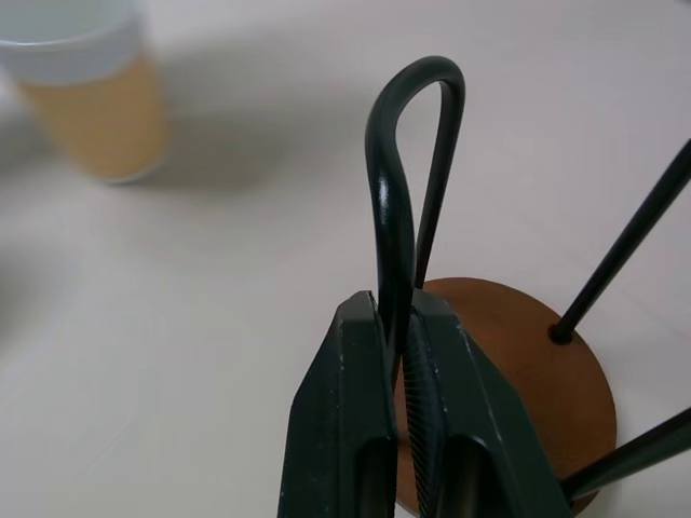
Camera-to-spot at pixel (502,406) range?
6.3 centimetres.
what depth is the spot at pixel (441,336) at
7.3 centimetres.
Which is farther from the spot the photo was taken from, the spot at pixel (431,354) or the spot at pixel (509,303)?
The spot at pixel (509,303).
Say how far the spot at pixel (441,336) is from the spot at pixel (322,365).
2.1 centimetres.
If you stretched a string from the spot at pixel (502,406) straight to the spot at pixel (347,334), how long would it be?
2.7 centimetres.
